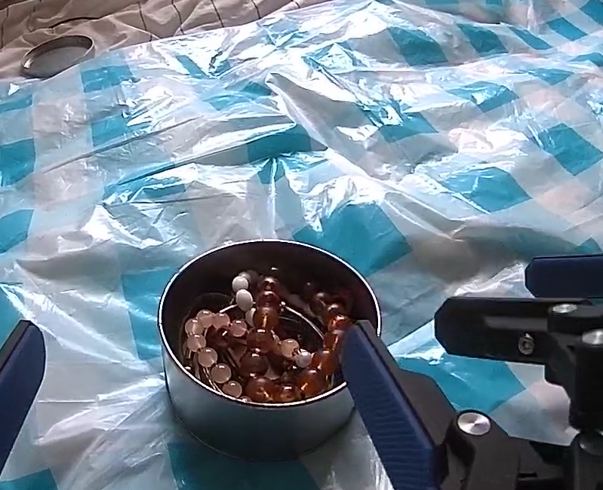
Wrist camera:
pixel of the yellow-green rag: Not visible
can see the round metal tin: 1
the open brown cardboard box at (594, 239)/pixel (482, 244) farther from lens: Not in view
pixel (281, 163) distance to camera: 13.8 inches
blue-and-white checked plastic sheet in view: 1
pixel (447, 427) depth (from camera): 3.1 inches
